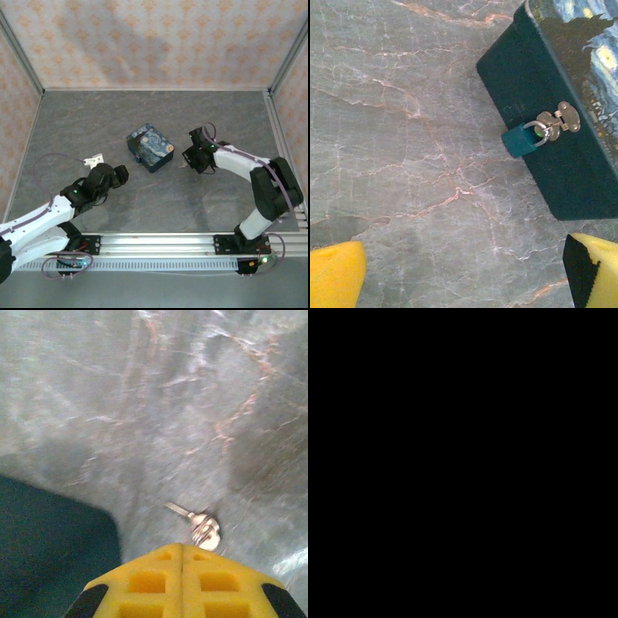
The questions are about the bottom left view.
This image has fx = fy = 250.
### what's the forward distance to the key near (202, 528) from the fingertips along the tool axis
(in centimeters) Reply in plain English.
In the pointing direction, the distance still to close between the jaws and the key near (202, 528) is 3.0 cm.

